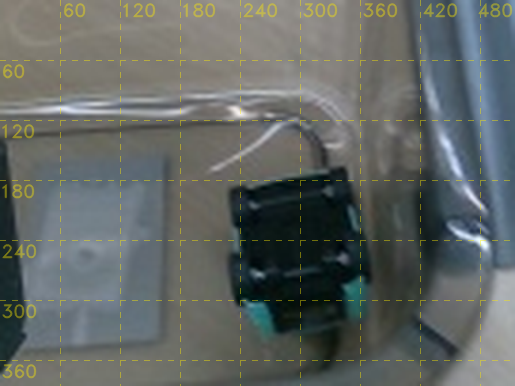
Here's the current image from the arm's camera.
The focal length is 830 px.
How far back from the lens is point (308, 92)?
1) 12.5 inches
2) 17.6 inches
1
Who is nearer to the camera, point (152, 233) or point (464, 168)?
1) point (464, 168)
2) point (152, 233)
1
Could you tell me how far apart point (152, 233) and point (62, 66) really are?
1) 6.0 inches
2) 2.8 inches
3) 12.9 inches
2
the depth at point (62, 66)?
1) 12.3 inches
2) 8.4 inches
1
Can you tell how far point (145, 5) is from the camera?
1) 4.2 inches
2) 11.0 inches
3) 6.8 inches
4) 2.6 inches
2
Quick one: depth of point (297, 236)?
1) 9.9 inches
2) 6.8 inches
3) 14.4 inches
1
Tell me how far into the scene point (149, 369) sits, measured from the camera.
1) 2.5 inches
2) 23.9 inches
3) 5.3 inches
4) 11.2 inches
4
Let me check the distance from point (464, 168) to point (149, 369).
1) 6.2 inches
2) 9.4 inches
1
